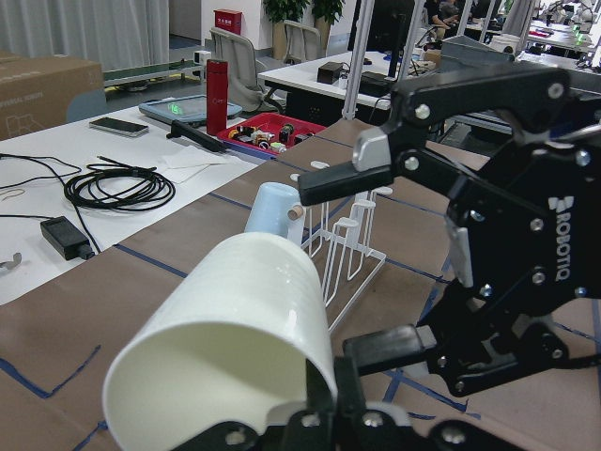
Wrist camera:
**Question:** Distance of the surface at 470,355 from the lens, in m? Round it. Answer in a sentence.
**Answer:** From the lens, the surface at 470,355 is about 0.21m away.

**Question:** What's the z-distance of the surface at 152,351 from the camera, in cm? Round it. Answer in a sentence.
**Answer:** Seen from the camera, the surface at 152,351 lies at a depth of 17cm.

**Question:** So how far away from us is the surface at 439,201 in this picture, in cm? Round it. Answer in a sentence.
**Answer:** The estimated depth of the surface at 439,201 from the camera is 98cm.

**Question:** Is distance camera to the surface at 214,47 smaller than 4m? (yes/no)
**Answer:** Yes

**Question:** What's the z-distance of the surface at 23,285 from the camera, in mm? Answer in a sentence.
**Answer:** In camera coordinates, the surface at 23,285 has a depth of 703mm.

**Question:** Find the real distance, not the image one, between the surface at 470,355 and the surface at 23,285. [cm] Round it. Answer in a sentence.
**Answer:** The real-world distance between the surface at 470,355 and the surface at 23,285 is approximately 73cm.

